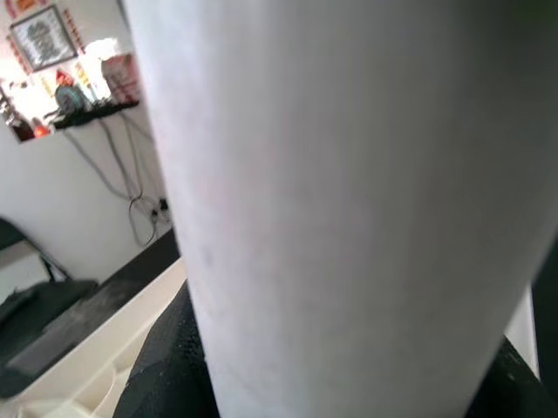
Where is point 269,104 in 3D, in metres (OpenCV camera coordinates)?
(0.000, -0.014, 0.050)

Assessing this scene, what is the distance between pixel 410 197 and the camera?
0.047 meters

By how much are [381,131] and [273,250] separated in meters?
0.022

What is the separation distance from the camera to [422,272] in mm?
44

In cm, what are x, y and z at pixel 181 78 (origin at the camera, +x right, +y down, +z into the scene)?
(-1.3, -1.8, 5.1)

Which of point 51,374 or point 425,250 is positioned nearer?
point 425,250

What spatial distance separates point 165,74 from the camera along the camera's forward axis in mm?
52

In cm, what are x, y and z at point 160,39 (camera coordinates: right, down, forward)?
(-1.5, -2.2, 4.8)

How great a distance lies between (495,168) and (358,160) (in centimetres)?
1.8

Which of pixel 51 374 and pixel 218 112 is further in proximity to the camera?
pixel 51 374

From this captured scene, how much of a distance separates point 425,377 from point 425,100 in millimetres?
44

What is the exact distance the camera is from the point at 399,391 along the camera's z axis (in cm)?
5.8

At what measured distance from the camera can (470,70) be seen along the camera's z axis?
4.3cm

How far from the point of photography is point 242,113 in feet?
0.167

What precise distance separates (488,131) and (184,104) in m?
0.042

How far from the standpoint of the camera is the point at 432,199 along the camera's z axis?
0.046 metres

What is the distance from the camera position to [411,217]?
0.047m

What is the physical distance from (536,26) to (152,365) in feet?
0.250

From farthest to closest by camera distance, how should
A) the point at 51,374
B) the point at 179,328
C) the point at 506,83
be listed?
1. the point at 51,374
2. the point at 179,328
3. the point at 506,83

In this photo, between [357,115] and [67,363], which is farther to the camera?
[67,363]

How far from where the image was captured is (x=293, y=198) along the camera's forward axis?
51mm

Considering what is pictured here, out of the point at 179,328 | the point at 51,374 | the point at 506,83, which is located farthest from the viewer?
the point at 51,374

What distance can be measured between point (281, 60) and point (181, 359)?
0.168 ft
